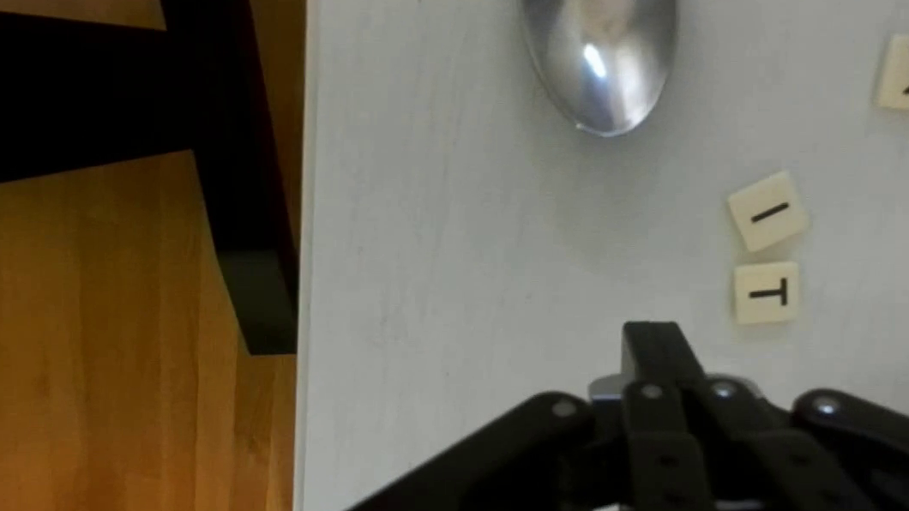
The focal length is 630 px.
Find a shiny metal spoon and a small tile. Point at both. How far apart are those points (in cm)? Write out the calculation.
Shiny metal spoon: at (597, 15), depth ≈ 15.1 cm
Small tile: at (765, 204), depth ≈ 18.4 cm
Offset across the image ≈ 6.6 cm
Depth offset = 18.4 − 15.1 = 3.3 cm
Distance = √(offset across the image² + depth offset²) = √(6.6² + 3.3²) = 7.4 cm
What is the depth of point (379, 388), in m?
0.21
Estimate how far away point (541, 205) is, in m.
0.19
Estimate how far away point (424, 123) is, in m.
0.18
